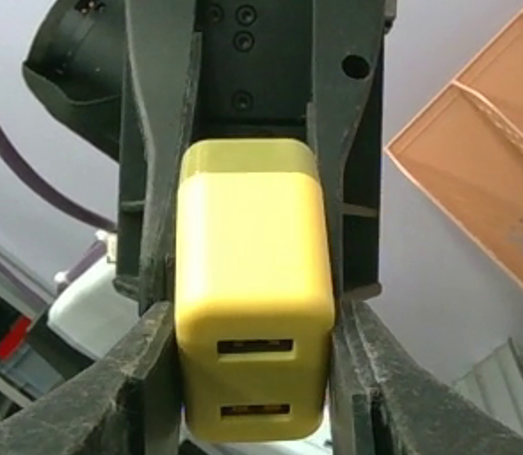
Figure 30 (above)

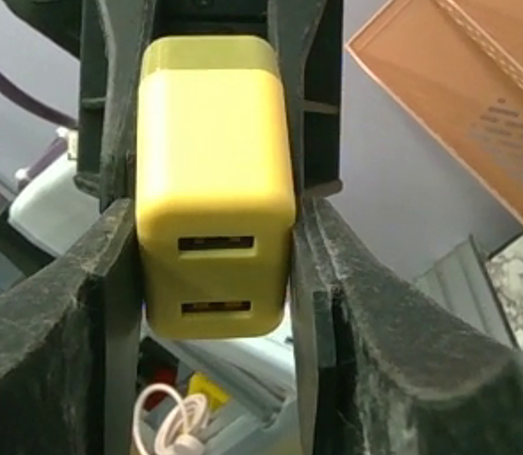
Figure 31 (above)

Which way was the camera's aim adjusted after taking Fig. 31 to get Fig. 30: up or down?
up

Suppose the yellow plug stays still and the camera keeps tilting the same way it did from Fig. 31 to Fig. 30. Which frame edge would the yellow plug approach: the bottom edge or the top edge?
the bottom edge

